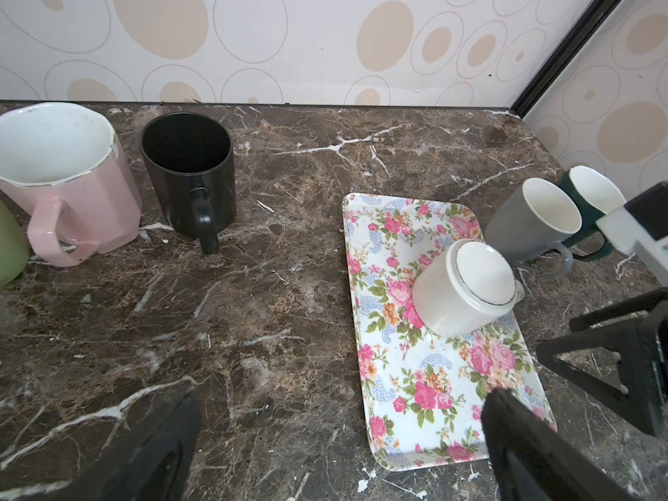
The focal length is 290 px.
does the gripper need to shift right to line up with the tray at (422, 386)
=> yes
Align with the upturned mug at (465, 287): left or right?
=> right
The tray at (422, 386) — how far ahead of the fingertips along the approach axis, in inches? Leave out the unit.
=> 5.8
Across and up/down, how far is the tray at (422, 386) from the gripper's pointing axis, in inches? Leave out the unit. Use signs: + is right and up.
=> [3.5, -7.0]
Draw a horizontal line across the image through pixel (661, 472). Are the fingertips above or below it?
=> above
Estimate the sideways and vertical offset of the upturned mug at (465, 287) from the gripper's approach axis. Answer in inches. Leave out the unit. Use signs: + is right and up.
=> [4.9, -3.0]
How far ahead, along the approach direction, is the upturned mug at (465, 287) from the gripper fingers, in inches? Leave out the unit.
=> 6.8
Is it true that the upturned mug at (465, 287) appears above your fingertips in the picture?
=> yes
